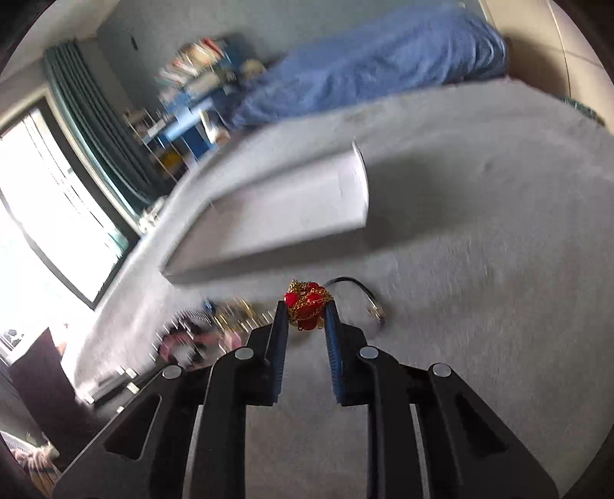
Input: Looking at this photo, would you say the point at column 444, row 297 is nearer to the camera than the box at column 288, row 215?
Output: yes
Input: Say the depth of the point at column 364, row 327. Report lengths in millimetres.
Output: 165
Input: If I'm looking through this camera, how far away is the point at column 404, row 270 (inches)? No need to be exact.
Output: 7
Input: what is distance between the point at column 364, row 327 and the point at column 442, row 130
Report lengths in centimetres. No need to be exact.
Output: 38
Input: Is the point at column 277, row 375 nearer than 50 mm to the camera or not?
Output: no
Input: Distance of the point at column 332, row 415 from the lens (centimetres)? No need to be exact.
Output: 13
